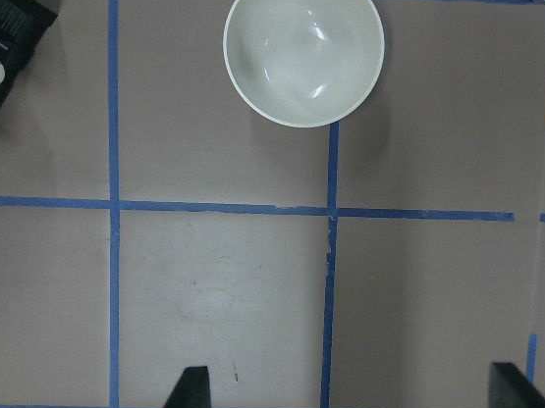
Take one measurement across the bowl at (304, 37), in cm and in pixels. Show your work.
Physical span ≈ 15.6 cm
Edge pixels: (224, 50), (383, 50)
Span in pixels = 383 − 224 = 159 px
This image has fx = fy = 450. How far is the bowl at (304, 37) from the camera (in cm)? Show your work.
Depth = focal length × physical span ÷ span in pixels = 450 × 15.6 ÷ 159 = 44.2 cm
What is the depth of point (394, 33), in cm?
49.3
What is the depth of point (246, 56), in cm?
47.7
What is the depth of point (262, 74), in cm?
49.1
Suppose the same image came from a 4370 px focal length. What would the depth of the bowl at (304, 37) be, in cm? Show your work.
Depth = focal length × physical span ÷ span in pixels = 4370 × 15.6 ÷ 159 = 428.8 cm
